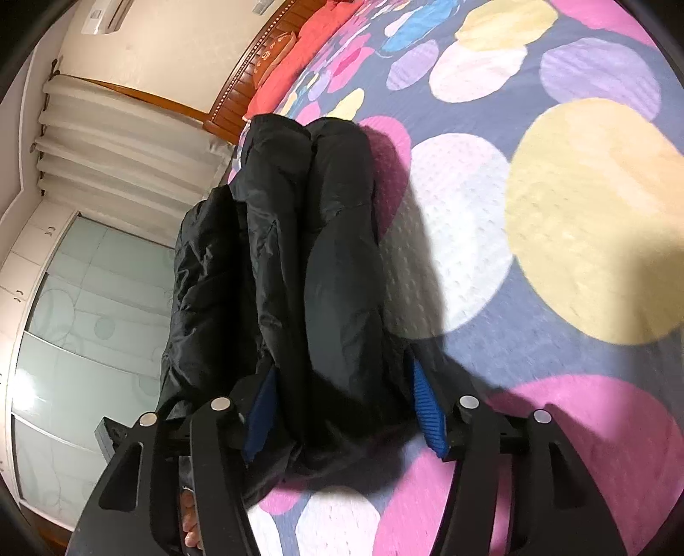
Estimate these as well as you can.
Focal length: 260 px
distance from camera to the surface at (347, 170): 137mm.
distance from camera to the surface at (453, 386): 83mm.
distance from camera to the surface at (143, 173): 1513mm.
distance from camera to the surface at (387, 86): 208mm.
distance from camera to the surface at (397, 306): 135mm.
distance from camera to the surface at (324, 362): 105mm.
